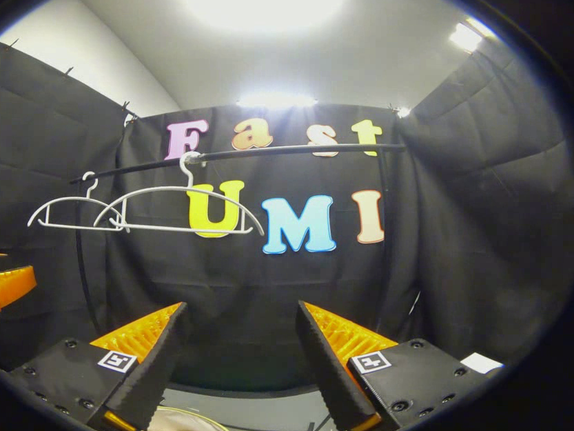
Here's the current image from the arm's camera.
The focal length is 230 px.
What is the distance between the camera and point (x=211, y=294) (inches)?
33.8 inches, roughly.
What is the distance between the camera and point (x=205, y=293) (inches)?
33.7 inches, roughly.
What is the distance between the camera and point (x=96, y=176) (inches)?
17.1 inches, roughly.
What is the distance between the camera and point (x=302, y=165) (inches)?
42.4 inches, roughly.
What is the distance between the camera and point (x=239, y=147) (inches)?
43.1 inches, roughly.
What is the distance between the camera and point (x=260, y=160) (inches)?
42.4 inches, roughly.
